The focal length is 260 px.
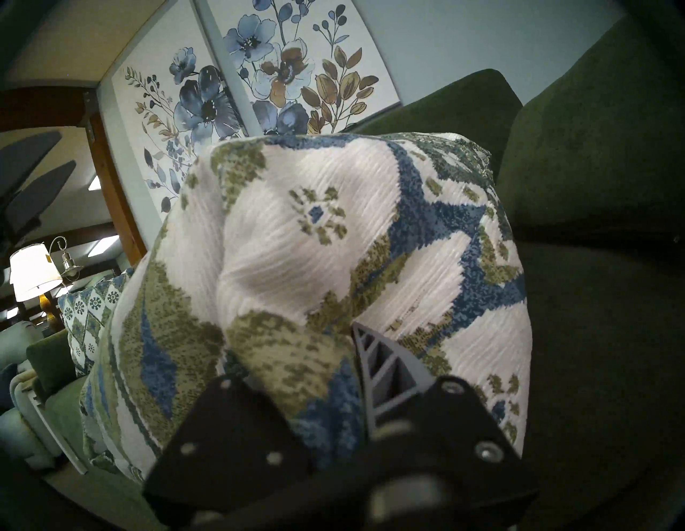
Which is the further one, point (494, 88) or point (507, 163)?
point (494, 88)

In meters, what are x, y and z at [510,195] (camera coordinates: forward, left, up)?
(0.413, -0.294, 0.115)

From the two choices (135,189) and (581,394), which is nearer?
(581,394)

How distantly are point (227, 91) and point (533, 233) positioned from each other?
1419 millimetres

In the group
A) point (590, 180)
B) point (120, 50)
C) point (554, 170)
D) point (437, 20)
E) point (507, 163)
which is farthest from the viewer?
point (120, 50)

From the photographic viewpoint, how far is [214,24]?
3.589 feet

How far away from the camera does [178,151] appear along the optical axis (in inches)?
52.94

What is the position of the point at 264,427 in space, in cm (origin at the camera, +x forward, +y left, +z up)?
(6.4, 1.9, -4.3)

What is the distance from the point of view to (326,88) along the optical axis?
103.4cm

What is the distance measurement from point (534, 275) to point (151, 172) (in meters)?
1.89

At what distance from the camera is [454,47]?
2.848ft

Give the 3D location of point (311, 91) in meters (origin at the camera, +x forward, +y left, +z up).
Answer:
(1.054, 0.117, 0.737)

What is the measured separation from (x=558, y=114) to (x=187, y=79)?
1.63 m

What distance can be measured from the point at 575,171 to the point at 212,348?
14.40 inches

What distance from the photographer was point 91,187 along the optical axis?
2.77 m

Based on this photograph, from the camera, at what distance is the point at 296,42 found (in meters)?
1.00

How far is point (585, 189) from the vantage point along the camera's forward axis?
0.23 m

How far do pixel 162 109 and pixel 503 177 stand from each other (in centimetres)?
171.4

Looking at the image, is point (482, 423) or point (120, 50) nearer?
point (482, 423)

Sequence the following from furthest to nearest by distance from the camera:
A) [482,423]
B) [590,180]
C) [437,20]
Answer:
[437,20] → [590,180] → [482,423]

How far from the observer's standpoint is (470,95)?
0.63 metres

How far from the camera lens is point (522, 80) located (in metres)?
0.83

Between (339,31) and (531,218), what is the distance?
1.10 m
